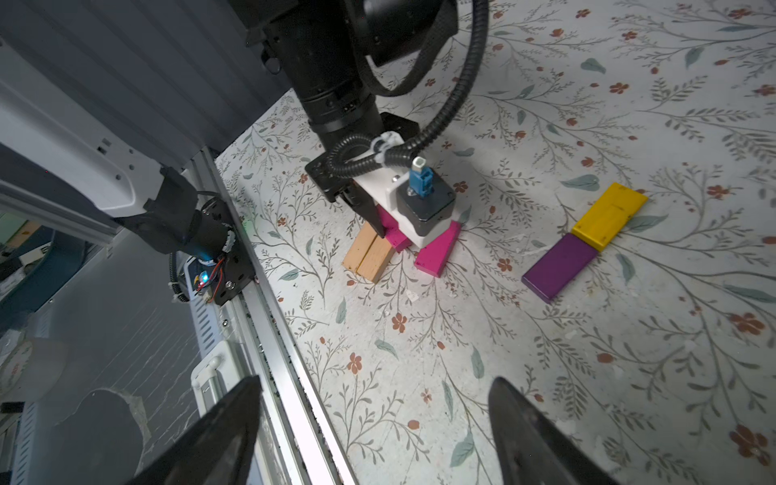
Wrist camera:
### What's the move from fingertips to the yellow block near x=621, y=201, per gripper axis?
right 22.5cm; up 0.4cm; forward 17.8cm

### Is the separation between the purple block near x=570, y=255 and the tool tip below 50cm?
yes

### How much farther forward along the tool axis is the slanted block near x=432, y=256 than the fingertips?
19.4cm

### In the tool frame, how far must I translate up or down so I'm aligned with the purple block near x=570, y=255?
down 3.7cm

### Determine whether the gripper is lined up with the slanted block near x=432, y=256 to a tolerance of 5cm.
no

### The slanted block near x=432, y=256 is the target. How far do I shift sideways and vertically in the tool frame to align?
right 6.0cm; down 6.1cm

